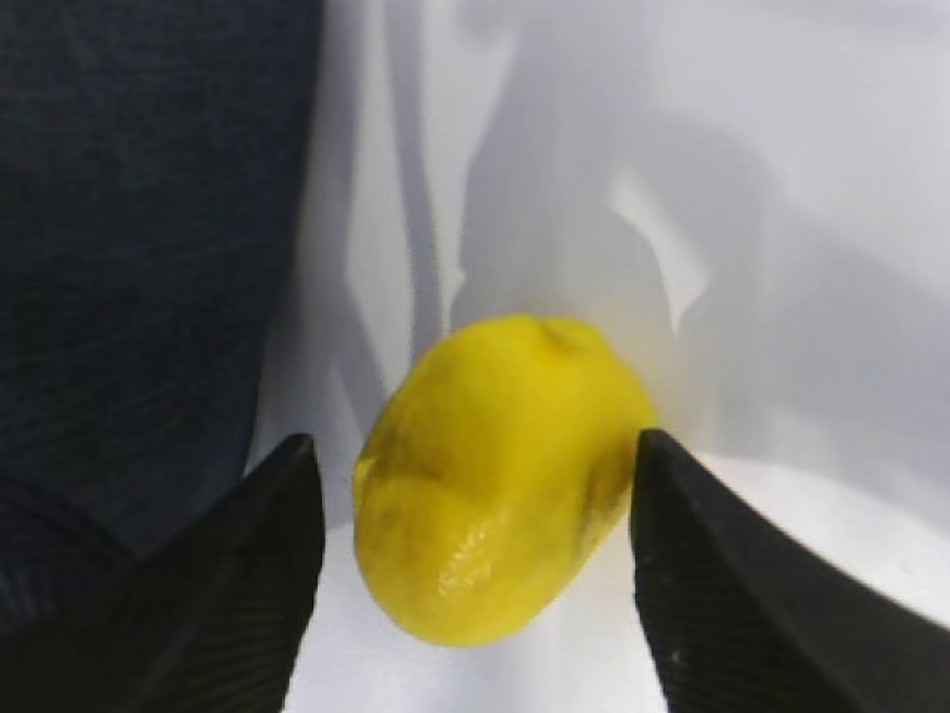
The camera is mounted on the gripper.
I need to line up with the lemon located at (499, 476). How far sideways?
Right 5 mm.
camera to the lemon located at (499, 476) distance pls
120 mm.
